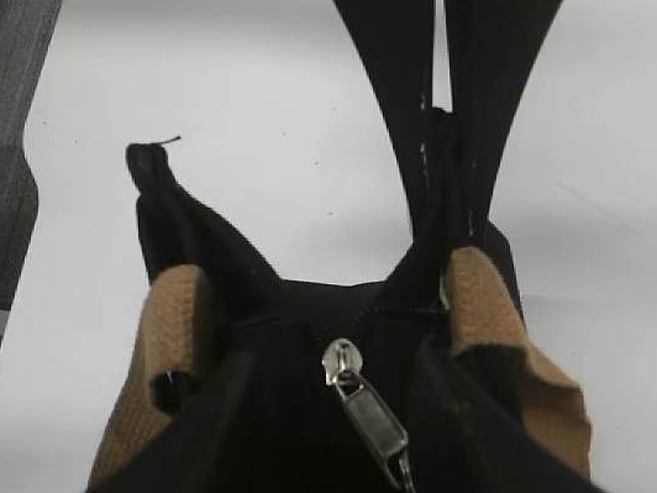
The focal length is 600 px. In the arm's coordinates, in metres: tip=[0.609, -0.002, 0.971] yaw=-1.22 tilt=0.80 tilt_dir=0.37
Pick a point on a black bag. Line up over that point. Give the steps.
Black bag: pixel (256, 491)
Where the gripper would land: (336, 414)
Gap right in the image ~ -0.015 m
Gap up in the image ~ -0.016 m
Image right, in the arm's axes = (cos(yaw), sin(yaw)) = (cos(-1.22), sin(-1.22)) = (0.344, -0.939)
Image up, in the arm's axes = (-sin(yaw), cos(yaw)) = (0.939, 0.344)
Move = gap right * image right + gap up * image up = -0.015 * (0.344, -0.939) + (-0.016) * (0.939, 0.344) = (-0.020, 0.009) m
Target = tip + move = (0.609, -0.002) + (-0.020, 0.009) = (0.589, 0.007) m
Length of the move = sqrt((-0.020)**2 + 0.009**2) = 0.022 m
Lined up already (within 0.02 m)? 0.022 >= 0.02, so no
